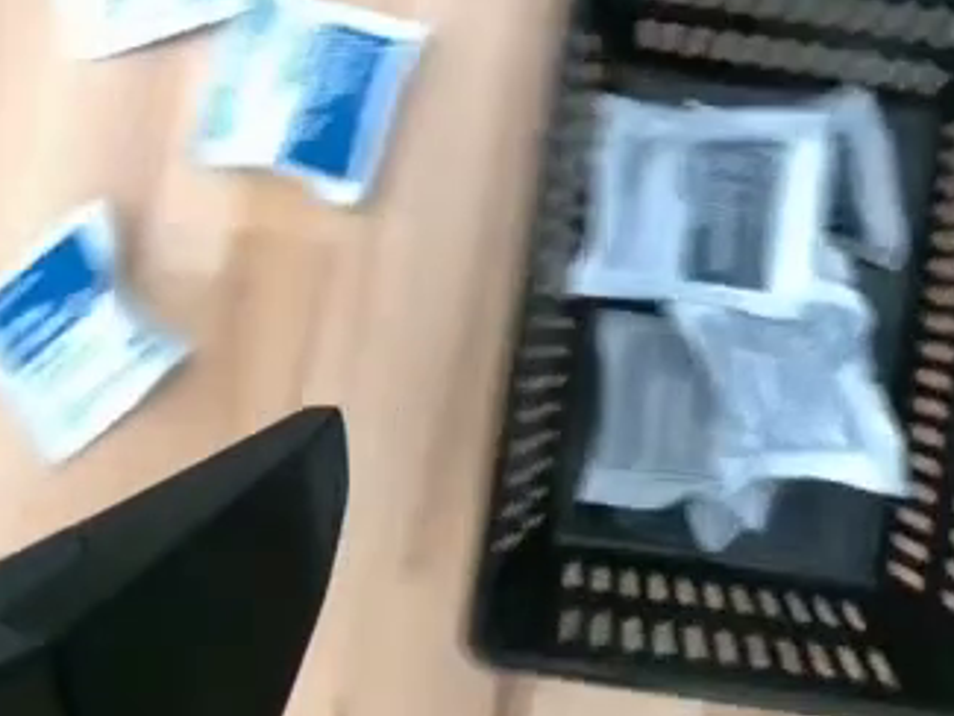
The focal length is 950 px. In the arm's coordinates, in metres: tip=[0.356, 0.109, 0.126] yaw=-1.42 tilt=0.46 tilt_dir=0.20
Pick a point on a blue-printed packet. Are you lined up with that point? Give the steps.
Blue-printed packet: pixel (45, 327)
Going straight down, the gripper lands at: (647, 423)
Offset right in the image ≈ -0.152 m
Offset up in the image ≈ 0.024 m
Image right, in the arm's axes = (cos(yaw), sin(yaw)) = (cos(-1.42), sin(-1.42)) = (0.150, -0.989)
Image up, in the arm's axes = (-sin(yaw), cos(yaw)) = (0.989, 0.150)
Move = offset right × image right + offset up × image up = -0.152 × (0.150, -0.989) + 0.024 × (0.989, 0.150) = (0.001, 0.154) m
New position = tip + move = (0.356, 0.109) + (0.001, 0.154) = (0.357, 0.263) m
Distance to move = √(0.001² + 0.154²) = 0.154 m
Lined up (within 0.02 m)? 0.154 ≥ 0.02, so no
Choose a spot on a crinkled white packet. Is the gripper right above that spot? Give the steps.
Crinkled white packet: pixel (711, 192)
Going straight down, the gripper lands at: (647, 423)
Offset right in the image ≈ 0.015 m
Offset up in the image ≈ 0.055 m
Image right, in the arm's axes = (cos(yaw), sin(yaw)) = (cos(-1.42), sin(-1.42)) = (0.150, -0.989)
Image up, in the arm's axes = (-sin(yaw), cos(yaw)) = (0.989, 0.150)
Move = offset right × image right + offset up × image up = 0.015 × (0.150, -0.989) + 0.055 × (0.989, 0.150) = (0.057, -0.007) m
New position = tip + move = (0.356, 0.109) + (0.057, -0.007) = (0.413, 0.102) m
Distance to move = √(0.057² + (-0.007)²) = 0.057 m
Lined up (within 0.02 m)? 0.057 ≥ 0.02, so no
